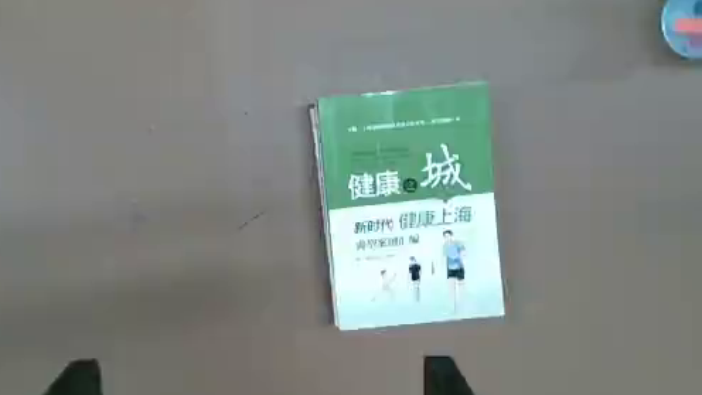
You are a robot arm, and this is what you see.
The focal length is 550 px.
how far away is the book from the camera in this shot Answer: 55.4 centimetres
What's the actual width across the book? Answer: 17.6 centimetres
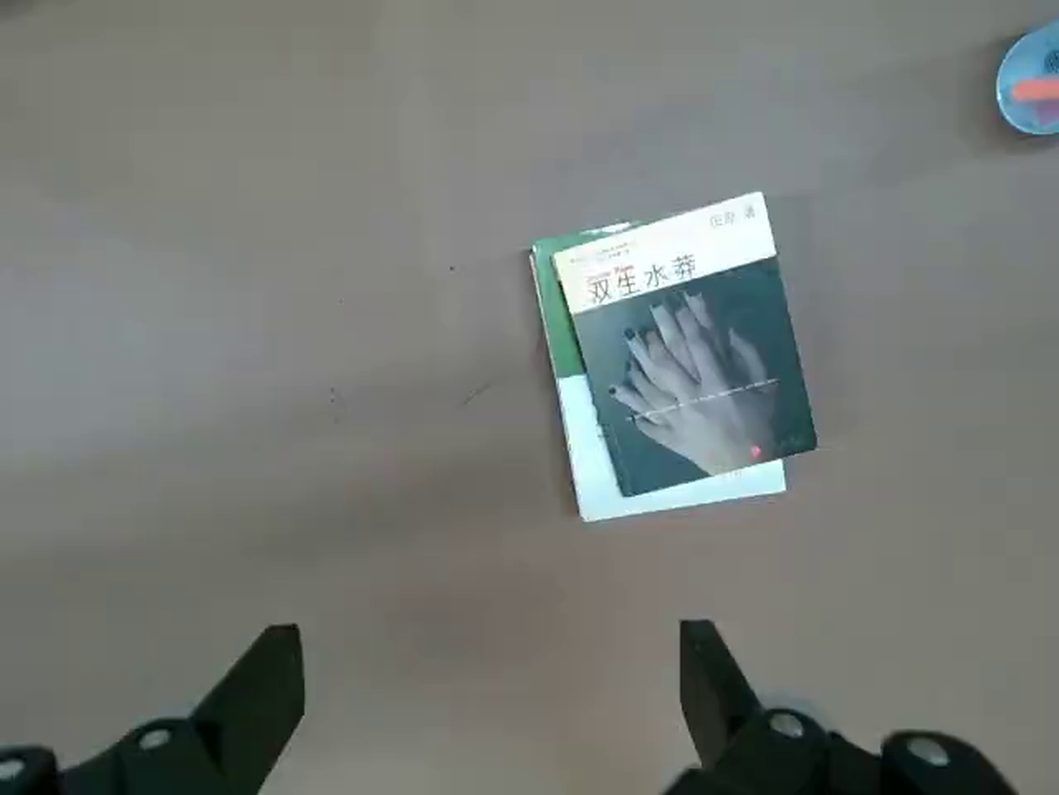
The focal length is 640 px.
how far away is the book at (x=674, y=298) from the camera in this shot Answer: 50.3 centimetres
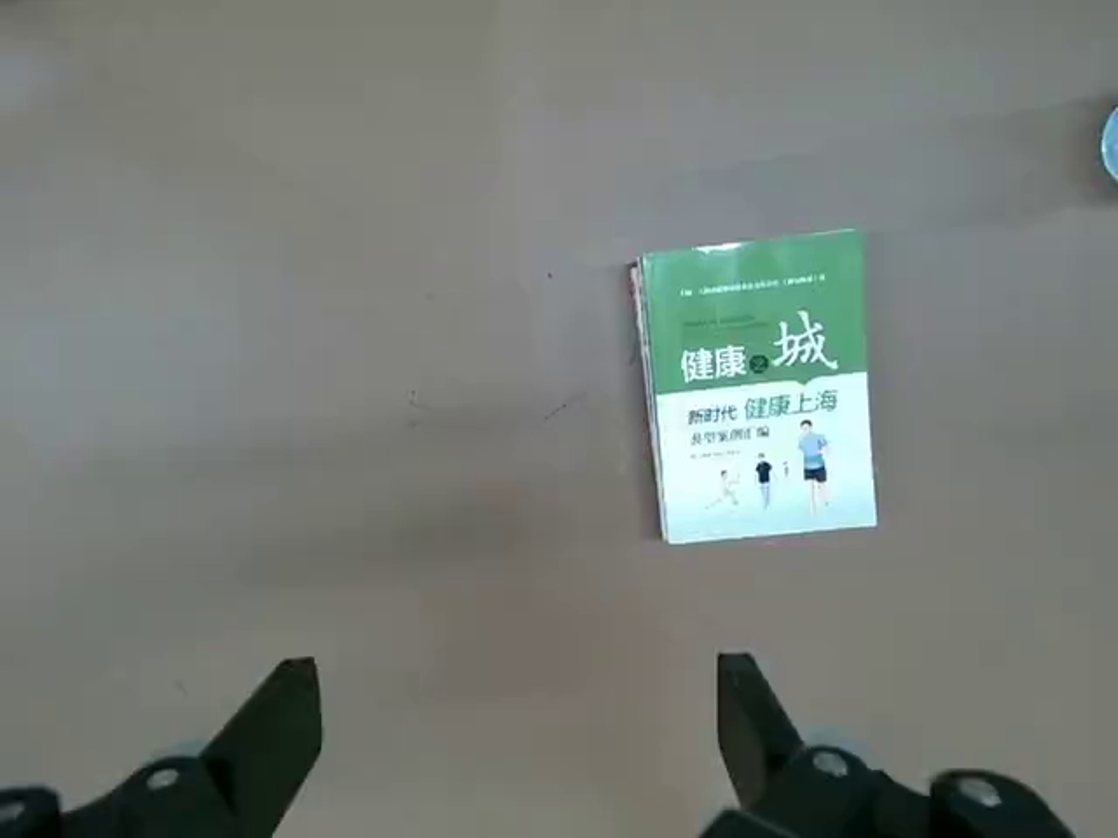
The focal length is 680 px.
how far away is the book from the camera in this shot Answer: 53.7 centimetres
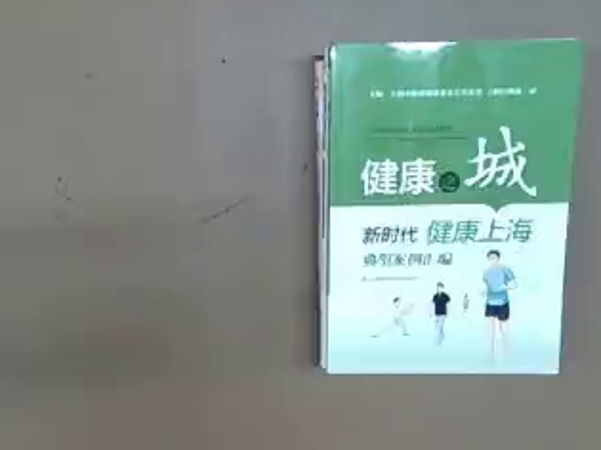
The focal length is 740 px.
how far away is the book at (x=447, y=140) from the camera in this shot Answer: 51.9 centimetres
